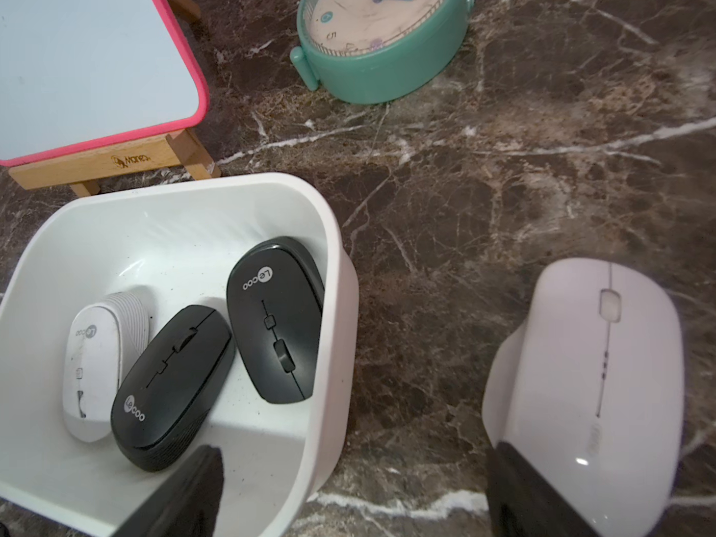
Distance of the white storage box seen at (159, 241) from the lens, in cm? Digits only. 26.8
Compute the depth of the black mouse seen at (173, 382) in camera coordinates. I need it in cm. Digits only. 20.6
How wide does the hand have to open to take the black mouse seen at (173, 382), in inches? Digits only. 2.2
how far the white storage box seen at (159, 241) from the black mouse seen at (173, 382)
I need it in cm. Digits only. 11.2
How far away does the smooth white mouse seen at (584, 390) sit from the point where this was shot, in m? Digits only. 0.134
